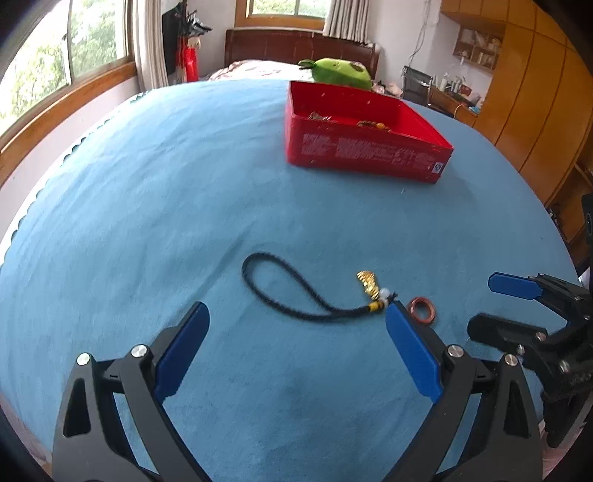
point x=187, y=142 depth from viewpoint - 30.7 cm
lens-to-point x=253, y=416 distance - 12.1 cm
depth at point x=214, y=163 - 27.5 cm
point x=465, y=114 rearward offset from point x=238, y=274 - 138.3 cm
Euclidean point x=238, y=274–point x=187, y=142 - 25.6 cm
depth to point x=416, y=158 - 27.6 cm
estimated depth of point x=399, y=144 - 26.1 cm
